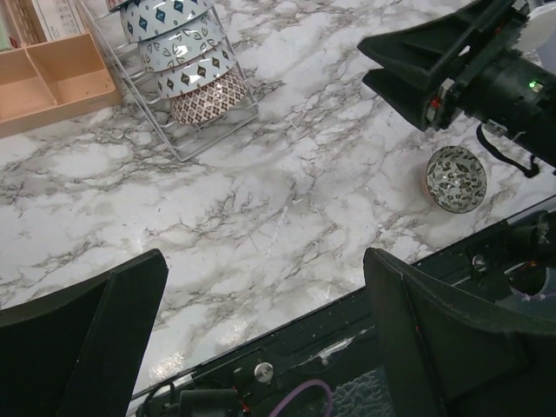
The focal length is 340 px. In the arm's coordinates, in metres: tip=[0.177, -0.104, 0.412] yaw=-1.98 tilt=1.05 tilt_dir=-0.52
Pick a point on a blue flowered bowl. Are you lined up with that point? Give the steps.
Blue flowered bowl: pixel (148, 19)
Where the gripper would land if it went straight down: (225, 265)
Error right in the image ≈ -0.101 m
Error up in the image ≈ 0.268 m
Image right, in the arm's axes = (cos(yaw), sin(yaw)) = (cos(-1.98), sin(-1.98)) = (-0.398, -0.917)
Image up, in the arm's axes = (-sin(yaw), cos(yaw)) = (0.917, -0.398)
Move = error right × image right + error up × image up = -0.101 × (-0.398, -0.917) + 0.268 × (0.917, -0.398) = (0.286, -0.014) m
New position = tip + move = (0.177, -0.104) + (0.286, -0.014) = (0.463, -0.118) m
Distance to move = √(0.286² + (-0.014)²) = 0.286 m
Lined up (within 0.02 m)? 0.286 ≥ 0.02, so no
